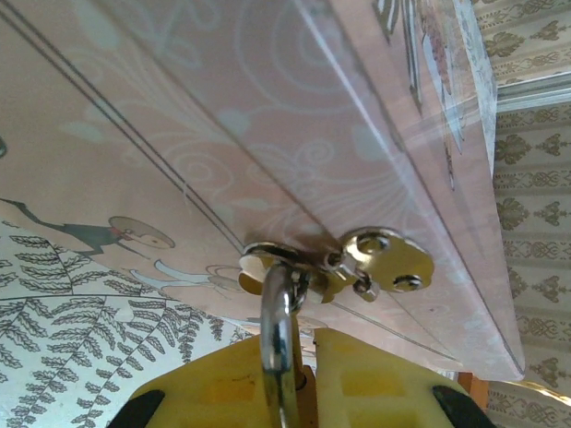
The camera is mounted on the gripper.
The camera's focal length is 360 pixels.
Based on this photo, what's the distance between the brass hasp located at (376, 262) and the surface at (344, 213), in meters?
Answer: 0.015 m
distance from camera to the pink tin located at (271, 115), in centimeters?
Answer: 4.9 cm
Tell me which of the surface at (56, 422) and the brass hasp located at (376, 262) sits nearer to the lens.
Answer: The brass hasp located at (376, 262)
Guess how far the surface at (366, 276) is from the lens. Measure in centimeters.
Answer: 7.5 cm
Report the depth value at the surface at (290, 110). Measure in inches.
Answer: 1.9 in
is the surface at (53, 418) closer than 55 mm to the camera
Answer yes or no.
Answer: No
